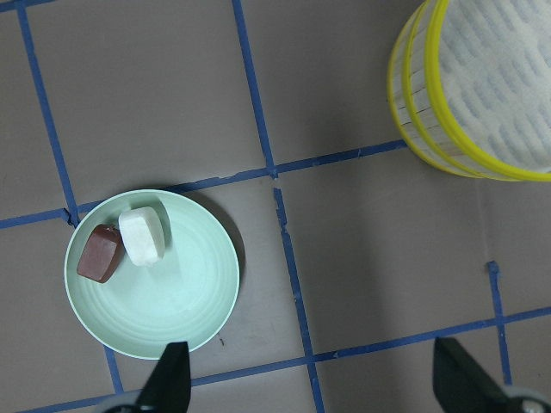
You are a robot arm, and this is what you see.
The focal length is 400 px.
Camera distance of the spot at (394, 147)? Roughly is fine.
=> ~0.47 metres.
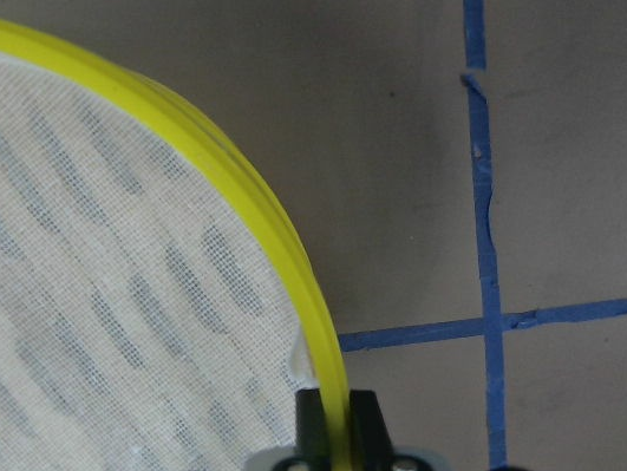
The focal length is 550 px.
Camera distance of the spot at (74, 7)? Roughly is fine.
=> ~0.25 metres.
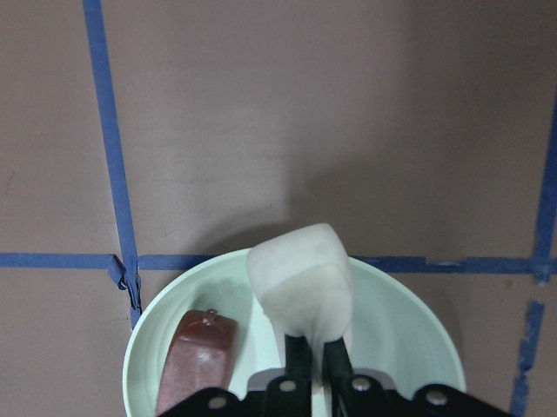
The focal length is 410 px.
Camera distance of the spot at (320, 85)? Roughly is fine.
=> ~0.22 metres.
